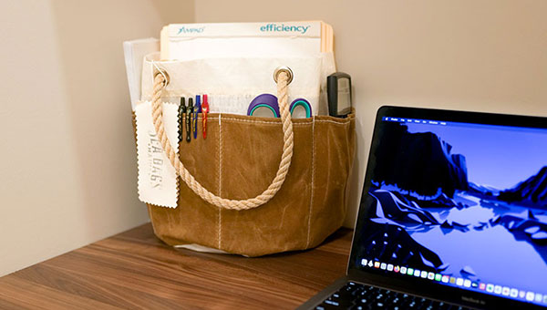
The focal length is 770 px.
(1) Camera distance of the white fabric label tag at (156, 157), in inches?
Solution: Roughly 39.4 inches.
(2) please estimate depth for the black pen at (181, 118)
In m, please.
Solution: The camera is 0.974 metres from the black pen at (181, 118).
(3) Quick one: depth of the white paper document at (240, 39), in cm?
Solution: I'd estimate 103.8 centimetres.
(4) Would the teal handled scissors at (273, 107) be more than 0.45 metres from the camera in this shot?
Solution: yes
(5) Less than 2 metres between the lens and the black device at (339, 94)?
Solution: yes
